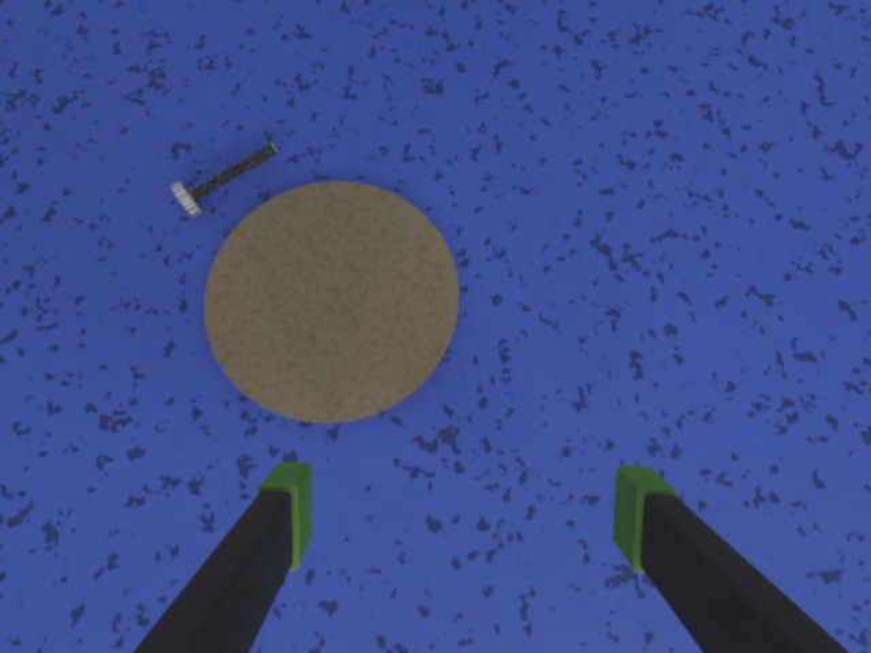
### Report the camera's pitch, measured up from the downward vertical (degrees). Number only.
15

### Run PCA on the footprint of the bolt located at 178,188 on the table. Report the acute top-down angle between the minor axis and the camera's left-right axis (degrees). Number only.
53

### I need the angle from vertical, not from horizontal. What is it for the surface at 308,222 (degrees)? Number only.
90

